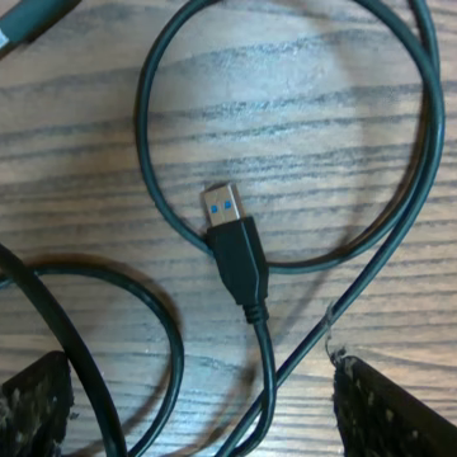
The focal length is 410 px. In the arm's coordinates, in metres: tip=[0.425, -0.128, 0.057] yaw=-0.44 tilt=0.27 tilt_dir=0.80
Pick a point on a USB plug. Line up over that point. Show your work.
USB plug: pixel (232, 235)
Going straight down, the gripper lands at: (189, 287)
Offset right in the picture ~ 0.015 m
Offset up in the picture ~ 0.022 m
Picture right, in the arm's axes = (cos(yaw), sin(yaw)) = (cos(-0.44), sin(-0.44)) = (0.905, -0.426)
Picture up, in the arm's axes = (-sin(yaw), cos(yaw)) = (0.426, 0.905)
Move = offset right * picture right + offset up * picture up = 0.015 * (0.905, -0.426) + 0.022 * (0.426, 0.905) = (0.023, 0.014) m
Goal = tip + move = (0.425, -0.128) + (0.023, 0.014) = (0.448, -0.114) m
Distance to move = sqrt(0.023**2 + 0.014**2) = 0.027 m
Lined up before the move (within 0.02 m)? 0.027 >= 0.02, so no
